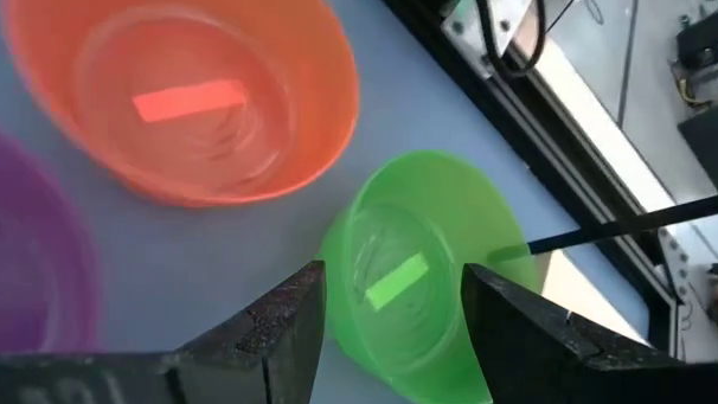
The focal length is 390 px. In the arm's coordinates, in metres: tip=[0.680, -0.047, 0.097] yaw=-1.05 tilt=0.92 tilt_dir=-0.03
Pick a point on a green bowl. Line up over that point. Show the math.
Green bowl: pixel (427, 222)
Going straight down, the gripper lands at: (273, 312)
Offset right in the picture ≈ 0.084 m
Offset up in the picture ≈ 0.057 m
Picture right, in the arm's axes = (cos(yaw), sin(yaw)) = (cos(-1.05), sin(-1.05)) = (0.498, -0.867)
Picture up, in the arm's axes = (-sin(yaw), cos(yaw)) = (0.867, 0.498)
Move = offset right * picture right + offset up * picture up = 0.084 * (0.498, -0.867) + 0.057 * (0.867, 0.498) = (0.091, -0.044) m
Goal = tip + move = (0.680, -0.047) + (0.091, -0.044) = (0.771, -0.091) m
Length of the move = sqrt(0.091^2 + (-0.044)^2) = 0.101 m
Lined up before the move (within 0.02 m)? 0.101 >= 0.02, so no
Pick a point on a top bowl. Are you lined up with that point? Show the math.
Top bowl: pixel (197, 87)
Going straight down, the gripper lands at: (273, 312)
Offset right in the picture ≈ -0.050 m
Offset up in the picture ≈ 0.099 m
Picture right, in the arm's axes = (cos(yaw), sin(yaw)) = (cos(-1.05), sin(-1.05)) = (0.498, -0.867)
Picture up, in the arm's axes = (-sin(yaw), cos(yaw)) = (0.867, 0.498)
Move = offset right * picture right + offset up * picture up = -0.050 * (0.498, -0.867) + 0.099 * (0.867, 0.498) = (0.061, 0.093) m
Goal = tip + move = (0.680, -0.047) + (0.061, 0.093) = (0.741, 0.046) m
Length of the move = sqrt(0.061^2 + 0.093^2) = 0.111 m
Lined up (within 0.02 m)? 0.111 >= 0.02, so no
